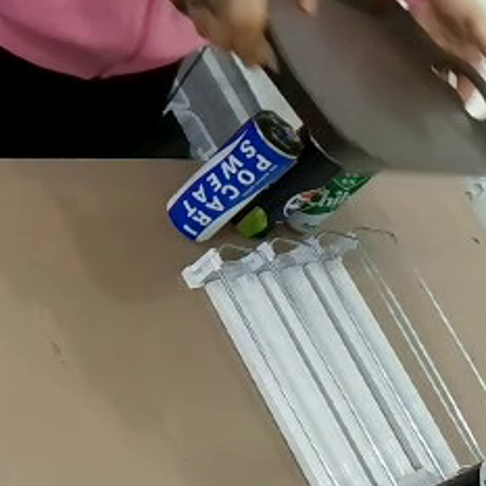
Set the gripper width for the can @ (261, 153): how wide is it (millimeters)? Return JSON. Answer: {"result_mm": 48}
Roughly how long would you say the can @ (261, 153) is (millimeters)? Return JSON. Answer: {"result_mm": 134}
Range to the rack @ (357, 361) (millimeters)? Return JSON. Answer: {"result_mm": 744}
